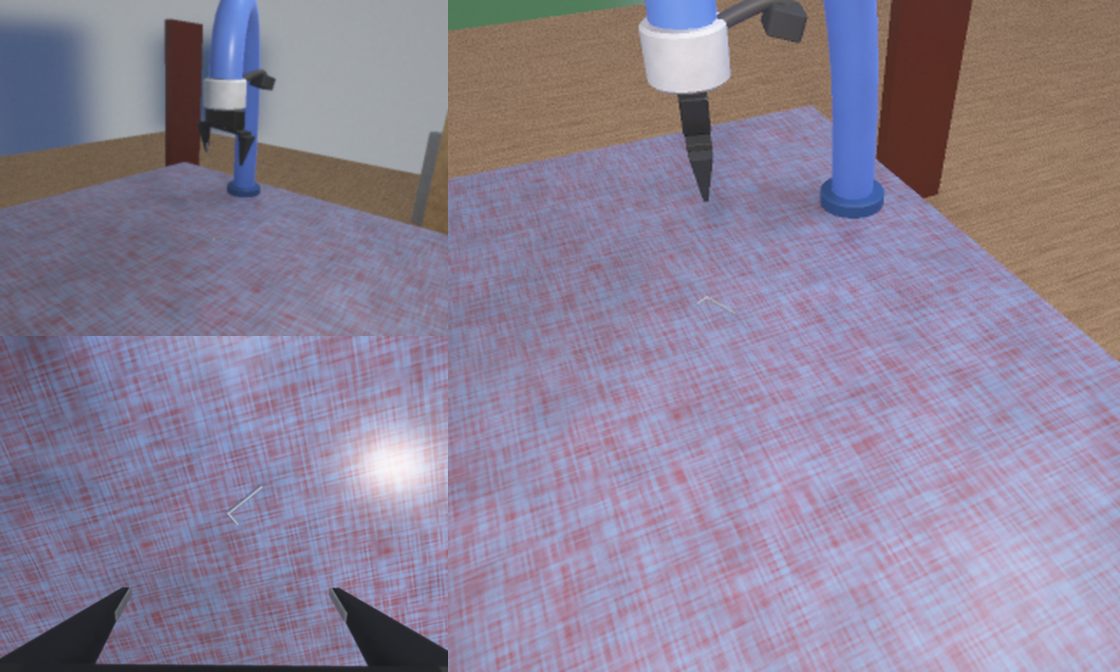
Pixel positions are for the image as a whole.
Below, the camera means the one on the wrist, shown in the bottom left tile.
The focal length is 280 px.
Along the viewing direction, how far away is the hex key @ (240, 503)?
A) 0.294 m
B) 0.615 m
A)
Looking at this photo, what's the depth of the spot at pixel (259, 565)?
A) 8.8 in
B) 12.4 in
B)
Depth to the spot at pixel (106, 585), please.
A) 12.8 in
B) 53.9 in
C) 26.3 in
A)
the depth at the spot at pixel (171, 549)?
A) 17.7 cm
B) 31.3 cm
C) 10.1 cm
B)
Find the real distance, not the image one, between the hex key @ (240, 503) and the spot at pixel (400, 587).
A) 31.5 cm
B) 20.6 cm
B)
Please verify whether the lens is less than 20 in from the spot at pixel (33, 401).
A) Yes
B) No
A)
